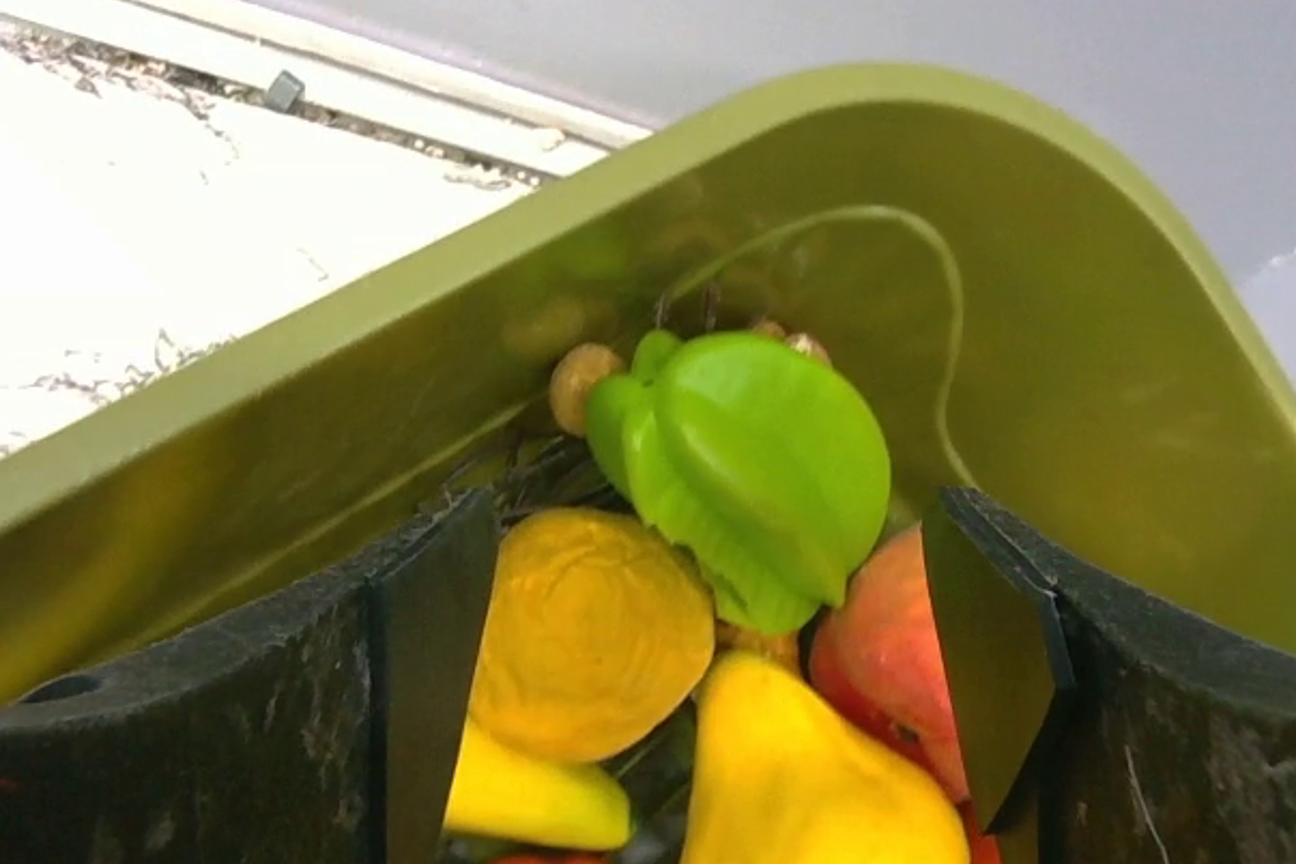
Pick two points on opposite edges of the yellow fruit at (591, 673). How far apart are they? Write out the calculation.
True size ≈ 5.5 cm
Endpoints: (574, 759), (623, 517)
Size in the image = √((623 - 574)² + (759 - 517)²) = 247 px
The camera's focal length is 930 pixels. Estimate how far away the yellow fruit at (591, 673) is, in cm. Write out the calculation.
Distance = focal length · true size / size in the image = 930 · 5.5 / 247 = 20.7 cm
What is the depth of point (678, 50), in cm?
30.6
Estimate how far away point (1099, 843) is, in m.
0.08
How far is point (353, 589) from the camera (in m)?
0.10
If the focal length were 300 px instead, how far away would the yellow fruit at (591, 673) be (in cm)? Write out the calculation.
Distance = focal length · true size / size in the image = 300 · 5.5 / 247 = 6.7 cm
